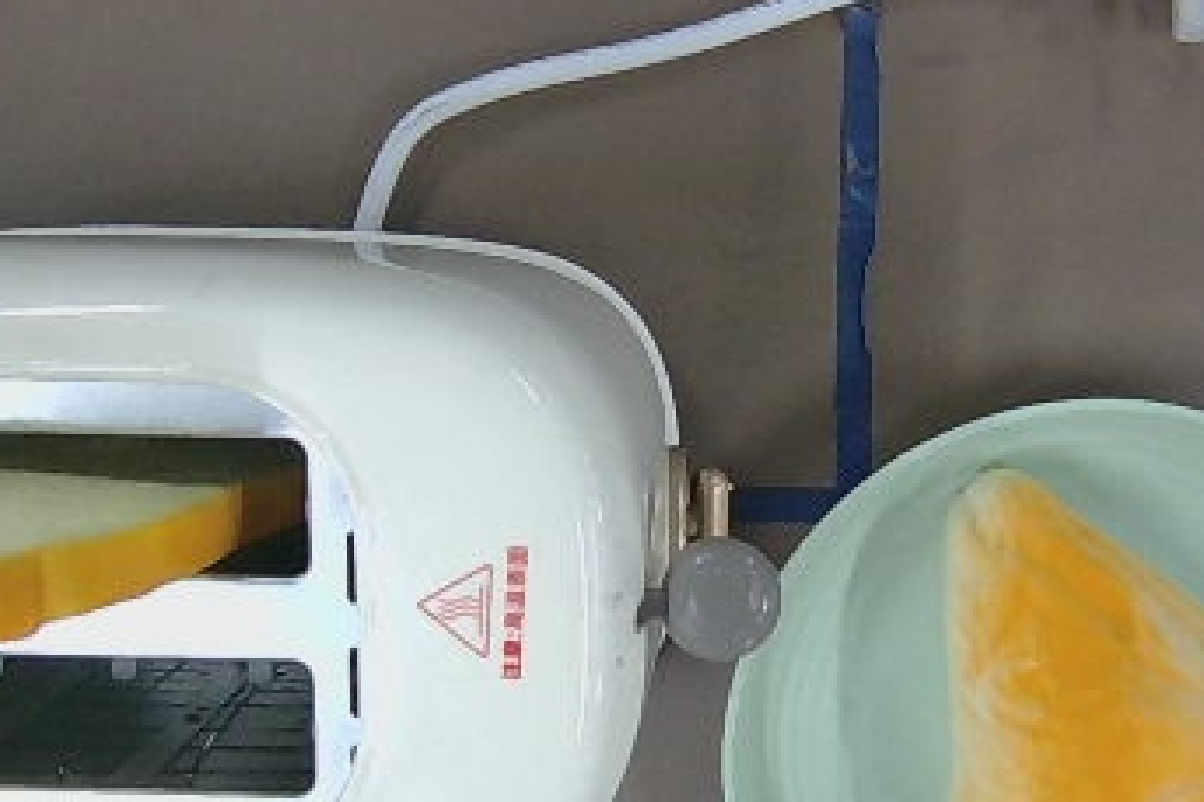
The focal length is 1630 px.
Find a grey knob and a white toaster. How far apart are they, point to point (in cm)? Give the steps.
Grey knob: pixel (722, 586), depth: about 31.5 cm
White toaster: pixel (365, 726), depth: about 29.9 cm
Difference across the image: about 7.0 cm
Depth difference = 31.5 - 29.9 = 1.6 cm
Straight-line distance = sqrt(difference across the image^2 + depth difference^2) = sqrt(7.0^2 + 1.6^2) = 7.2 cm
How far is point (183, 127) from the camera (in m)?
0.43
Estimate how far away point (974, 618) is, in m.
0.42
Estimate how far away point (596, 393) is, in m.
0.30
